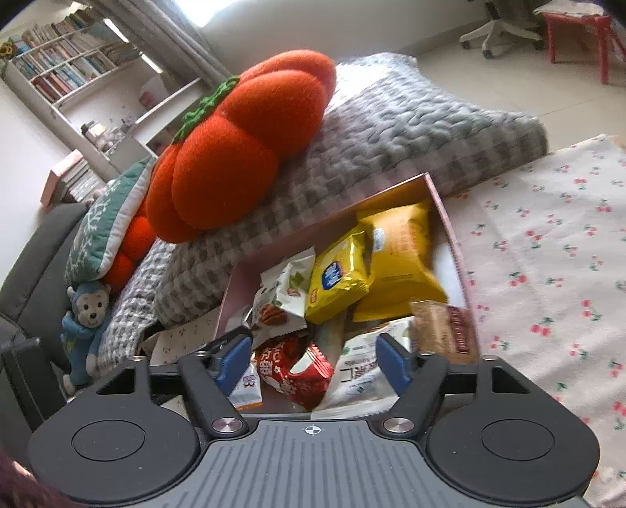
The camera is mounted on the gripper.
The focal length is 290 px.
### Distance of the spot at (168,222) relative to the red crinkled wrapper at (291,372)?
28.7 cm

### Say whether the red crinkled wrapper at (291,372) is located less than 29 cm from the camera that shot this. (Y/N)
Y

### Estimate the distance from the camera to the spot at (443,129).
25.5 cm

